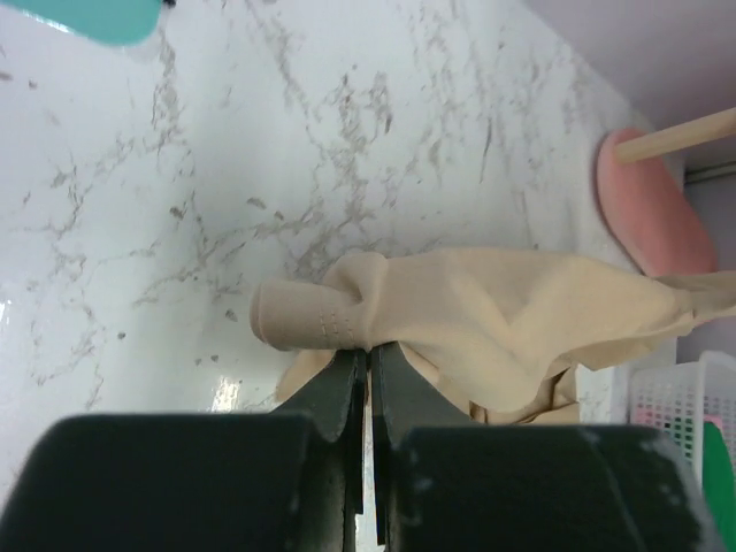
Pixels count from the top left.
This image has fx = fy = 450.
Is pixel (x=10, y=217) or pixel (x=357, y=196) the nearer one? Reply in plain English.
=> Looking at pixel (x=10, y=217) and pixel (x=357, y=196), the camera sits closer to pixel (x=10, y=217).
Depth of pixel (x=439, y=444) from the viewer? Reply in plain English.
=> Seen from the camera, pixel (x=439, y=444) lies at a depth of 33 mm.
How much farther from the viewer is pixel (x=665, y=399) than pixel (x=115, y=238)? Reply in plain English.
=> The distance from the camera to pixel (x=665, y=399) minus the distance to pixel (x=115, y=238) comes out to 302 mm.
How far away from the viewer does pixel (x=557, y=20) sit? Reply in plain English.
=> As far as I can tell, pixel (x=557, y=20) is 607 mm from the camera.
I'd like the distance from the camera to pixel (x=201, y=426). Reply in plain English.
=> Along the camera's viewing axis, pixel (x=201, y=426) is 34 mm out.
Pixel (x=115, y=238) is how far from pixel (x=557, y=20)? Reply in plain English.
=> Taking depth into account, pixel (x=557, y=20) and pixel (x=115, y=238) are 614 mm apart.
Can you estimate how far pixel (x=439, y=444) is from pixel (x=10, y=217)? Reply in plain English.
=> In the real scene, pixel (x=10, y=217) and pixel (x=439, y=444) are separated by 334 mm, point to point.
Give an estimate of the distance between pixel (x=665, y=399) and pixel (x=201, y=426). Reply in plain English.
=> The vector from pixel (x=665, y=399) to pixel (x=201, y=426) has a length of 719 mm.
